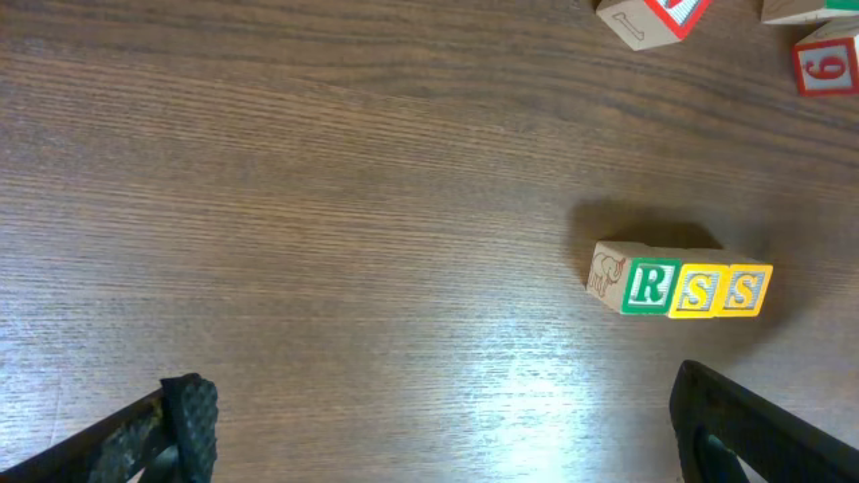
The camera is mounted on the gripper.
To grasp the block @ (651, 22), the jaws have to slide right.
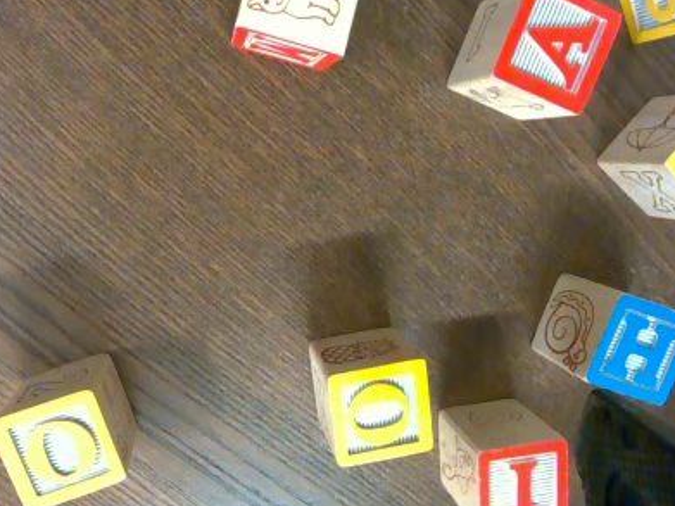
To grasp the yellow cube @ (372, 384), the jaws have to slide right.
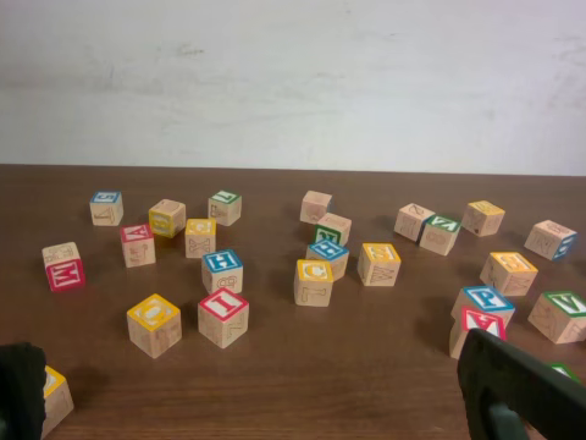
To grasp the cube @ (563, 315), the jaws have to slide right.
